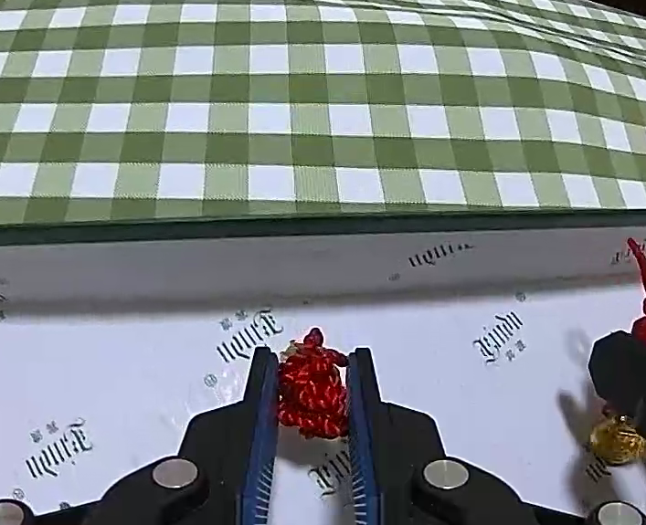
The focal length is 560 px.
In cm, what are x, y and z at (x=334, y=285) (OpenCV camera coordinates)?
(0.3, 0.6, 15.2)

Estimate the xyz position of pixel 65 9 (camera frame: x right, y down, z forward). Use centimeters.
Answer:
(-11.2, -10.9, 20.8)

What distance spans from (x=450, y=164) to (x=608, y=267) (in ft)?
0.217

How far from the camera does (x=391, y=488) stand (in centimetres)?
8.0

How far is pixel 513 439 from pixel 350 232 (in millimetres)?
73

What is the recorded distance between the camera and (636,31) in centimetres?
30.9

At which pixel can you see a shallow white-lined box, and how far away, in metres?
(132, 278), 0.138 metres

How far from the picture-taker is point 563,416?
14.8 cm

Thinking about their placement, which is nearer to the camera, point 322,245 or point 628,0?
point 322,245

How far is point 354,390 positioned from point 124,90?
0.145 m

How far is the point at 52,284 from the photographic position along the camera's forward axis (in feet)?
0.441

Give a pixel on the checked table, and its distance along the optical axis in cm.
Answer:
[224, 78], 19.9 cm

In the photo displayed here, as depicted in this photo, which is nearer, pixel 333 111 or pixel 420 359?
pixel 420 359

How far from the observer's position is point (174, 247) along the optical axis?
0.426 feet

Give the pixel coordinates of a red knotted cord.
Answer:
(311, 397)

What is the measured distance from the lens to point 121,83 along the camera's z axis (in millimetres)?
193

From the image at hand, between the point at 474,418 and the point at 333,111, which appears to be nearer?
the point at 474,418

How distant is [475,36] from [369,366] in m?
0.163

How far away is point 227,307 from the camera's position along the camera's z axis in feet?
0.497

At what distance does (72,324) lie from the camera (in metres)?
0.142
